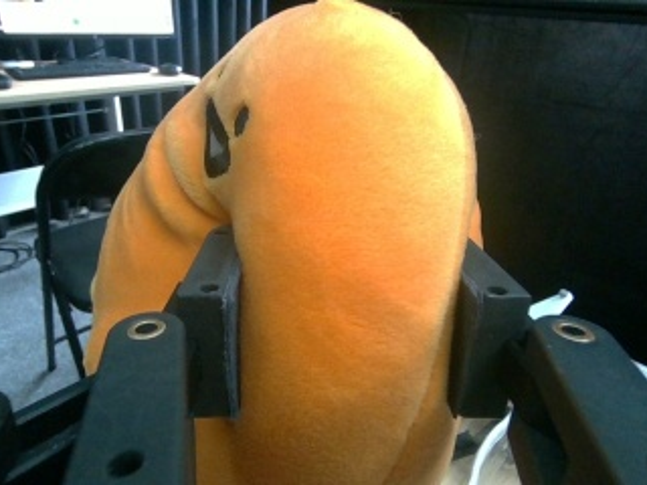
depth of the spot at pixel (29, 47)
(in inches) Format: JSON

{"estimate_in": 62.3}

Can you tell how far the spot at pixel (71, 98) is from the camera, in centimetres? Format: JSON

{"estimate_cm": 122.4}

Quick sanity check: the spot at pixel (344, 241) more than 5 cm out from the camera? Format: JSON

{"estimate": true}

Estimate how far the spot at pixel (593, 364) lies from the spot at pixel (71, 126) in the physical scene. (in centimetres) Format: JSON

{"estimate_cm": 214.1}

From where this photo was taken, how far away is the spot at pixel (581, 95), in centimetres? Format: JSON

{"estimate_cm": 115.7}

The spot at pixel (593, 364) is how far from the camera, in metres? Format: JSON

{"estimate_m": 0.067}

